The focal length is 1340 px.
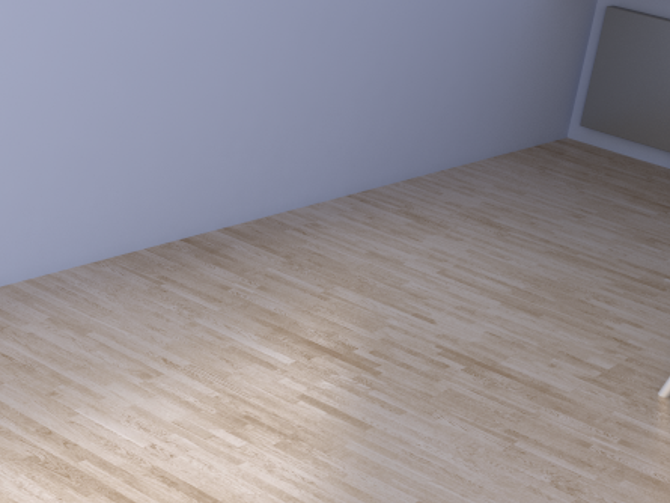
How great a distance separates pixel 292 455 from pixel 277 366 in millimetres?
428

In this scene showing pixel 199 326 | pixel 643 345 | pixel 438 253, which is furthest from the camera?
pixel 438 253

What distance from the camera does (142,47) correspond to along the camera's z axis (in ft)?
11.4

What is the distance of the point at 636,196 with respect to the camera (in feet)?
16.6

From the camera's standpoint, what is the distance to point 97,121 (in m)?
3.43

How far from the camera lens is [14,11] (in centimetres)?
310

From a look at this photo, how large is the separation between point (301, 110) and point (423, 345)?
1.06 meters

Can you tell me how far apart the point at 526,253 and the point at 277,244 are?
82cm

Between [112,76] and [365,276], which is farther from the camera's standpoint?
[365,276]

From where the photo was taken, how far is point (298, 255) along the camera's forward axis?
389 centimetres

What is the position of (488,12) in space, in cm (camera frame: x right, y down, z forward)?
(56, -86, 489)

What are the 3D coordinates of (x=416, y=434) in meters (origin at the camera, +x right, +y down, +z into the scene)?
(0.18, 0.40, 2.92)

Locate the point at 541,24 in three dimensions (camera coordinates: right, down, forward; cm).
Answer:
(80, -88, 526)

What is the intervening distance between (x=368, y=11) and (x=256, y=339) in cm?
143

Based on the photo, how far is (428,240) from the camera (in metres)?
4.19

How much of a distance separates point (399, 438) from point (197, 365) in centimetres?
52

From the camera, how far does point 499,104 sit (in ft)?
17.0

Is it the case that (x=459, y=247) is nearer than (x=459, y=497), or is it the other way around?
(x=459, y=497)

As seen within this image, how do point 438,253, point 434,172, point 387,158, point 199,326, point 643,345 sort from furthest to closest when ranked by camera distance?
1. point 434,172
2. point 387,158
3. point 438,253
4. point 643,345
5. point 199,326

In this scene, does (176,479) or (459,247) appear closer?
(176,479)

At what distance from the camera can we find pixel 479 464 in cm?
283

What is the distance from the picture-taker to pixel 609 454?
117 inches

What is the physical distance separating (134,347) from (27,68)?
0.71 metres
